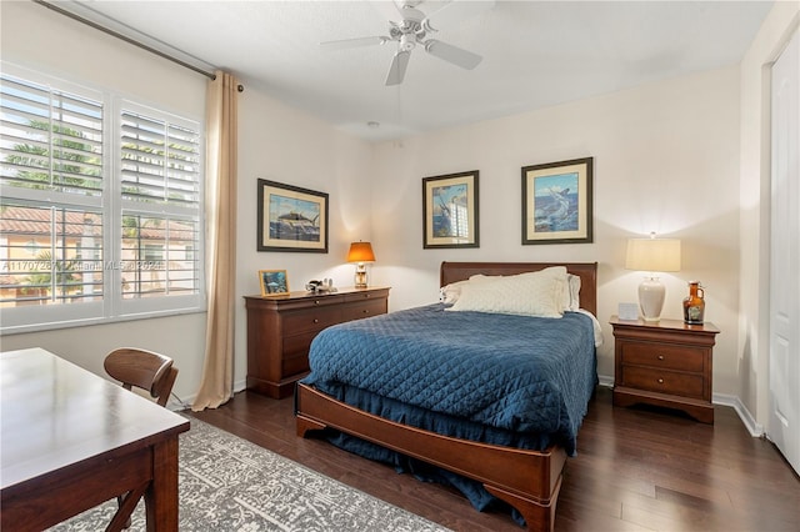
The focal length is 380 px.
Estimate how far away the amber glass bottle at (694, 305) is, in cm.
307.4
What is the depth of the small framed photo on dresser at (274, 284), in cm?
374.2
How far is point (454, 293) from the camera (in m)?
4.014
